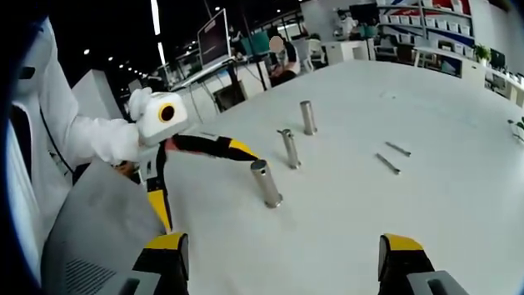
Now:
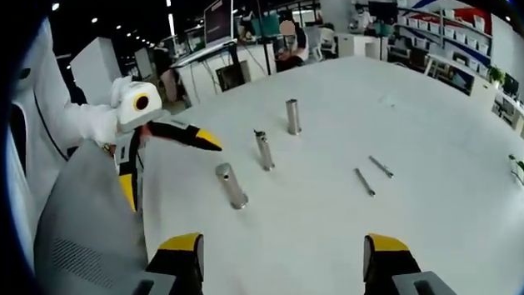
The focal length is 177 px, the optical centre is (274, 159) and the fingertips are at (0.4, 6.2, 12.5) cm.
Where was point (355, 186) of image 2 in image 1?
[380, 168]
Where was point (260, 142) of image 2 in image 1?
[286, 139]
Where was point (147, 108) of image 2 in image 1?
[174, 119]
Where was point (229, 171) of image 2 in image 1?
[265, 166]
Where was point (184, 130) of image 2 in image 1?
[214, 141]
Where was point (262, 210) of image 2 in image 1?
[296, 205]
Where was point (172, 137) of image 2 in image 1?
[201, 150]
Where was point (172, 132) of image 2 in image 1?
[201, 144]
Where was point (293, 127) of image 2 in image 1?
[309, 127]
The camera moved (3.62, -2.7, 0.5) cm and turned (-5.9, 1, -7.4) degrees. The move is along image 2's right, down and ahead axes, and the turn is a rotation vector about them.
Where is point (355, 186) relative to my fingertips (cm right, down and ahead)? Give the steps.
Match in image 1: (380, 168)
Lens distortion: significant, but it mostly cancels in the depth
With the camera's turn undone = (380, 168) rotated by (5.9, -1, 7.4) degrees = (375, 163)
Parallax in y = 163 - 186 = -23 px
Pixels from centre = 163 - 159 = 4 px
Depth = (focal length · move down - pixels from centre · move ahead) / parallax = (177 · (-2.7) - 4 · 0.5) / (-23) = (-477.9 - 2) / (-23) = -479.9 / (-23) = 20.9 cm
Right of the camera ≈ 10.4 cm
Down from the camera ≈ 3.5 cm
Offset = (right, down, depth) - fingertips = (10.4, 3.5, 20.9) - (0.4, 6.2, 12.5) = (10.0, -2.7, 8.4) cm
Between the fingers? no
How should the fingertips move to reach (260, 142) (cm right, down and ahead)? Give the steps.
Match in image 1: (286, 139)
Lens distortion: small
With the camera's turn undone = (286, 139) rotated by (5.9, -1, 7.4) degrees = (287, 122)
Parallax in x = 287 - 260 = 27 px
Pixels from centre = 287 - 274 = 13 px
Depth = (focal length · move right - pixels from centre · move ahead) / parallax = (177 · 3.62 - 13 · 0.5) / 27 = (640.74 - 6.5) / 27 = 634.24 / 27 = 23.5 cm
Right of the camera = (x - centre x) · depth / focal length = (260 - 274) · 23.5 / 177 = -1.9 cm
Down from the camera = (y - centre y) · depth / focal length = (142 - 159) · 23.5 / 177 = -2.3 cm
Offset = (right, down, depth) - fingertips = (-1.9, -2.3, 23.5) - (0.4, 6.2, 12.5) = (-2.3, -8.5, 11.0) cm
Between the fingers? no
